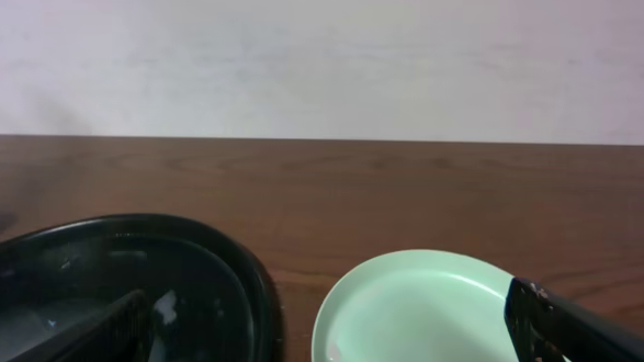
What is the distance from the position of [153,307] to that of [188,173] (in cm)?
26.1

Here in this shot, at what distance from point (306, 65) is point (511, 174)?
1.140ft

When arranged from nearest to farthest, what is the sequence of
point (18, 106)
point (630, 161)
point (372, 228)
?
point (372, 228) → point (630, 161) → point (18, 106)

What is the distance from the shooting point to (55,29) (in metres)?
0.594

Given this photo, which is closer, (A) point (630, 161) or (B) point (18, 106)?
(A) point (630, 161)

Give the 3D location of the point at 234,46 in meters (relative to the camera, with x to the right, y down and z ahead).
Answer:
(-0.140, -0.214, 0.567)

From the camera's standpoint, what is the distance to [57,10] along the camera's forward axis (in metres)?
0.579

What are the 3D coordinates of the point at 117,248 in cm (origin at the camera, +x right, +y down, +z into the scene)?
(-21.8, 7.2, 37.7)

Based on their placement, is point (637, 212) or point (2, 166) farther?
point (2, 166)

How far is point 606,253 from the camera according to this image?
357 mm

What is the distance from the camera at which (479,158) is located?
0.551 metres

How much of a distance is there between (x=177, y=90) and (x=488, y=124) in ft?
1.735

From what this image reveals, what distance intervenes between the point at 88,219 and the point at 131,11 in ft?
1.174

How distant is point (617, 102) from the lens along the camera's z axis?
54.1cm

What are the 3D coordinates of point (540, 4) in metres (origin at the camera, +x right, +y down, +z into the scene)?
(0.302, -0.243, 0.491)

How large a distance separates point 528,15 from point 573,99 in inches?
5.94

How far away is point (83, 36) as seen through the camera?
0.593m

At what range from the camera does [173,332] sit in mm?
284

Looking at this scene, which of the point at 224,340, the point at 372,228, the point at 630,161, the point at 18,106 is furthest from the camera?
the point at 18,106

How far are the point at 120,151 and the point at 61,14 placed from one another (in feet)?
0.785

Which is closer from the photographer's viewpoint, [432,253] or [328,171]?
[432,253]

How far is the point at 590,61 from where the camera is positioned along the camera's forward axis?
0.518 m

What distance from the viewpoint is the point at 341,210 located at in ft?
1.440
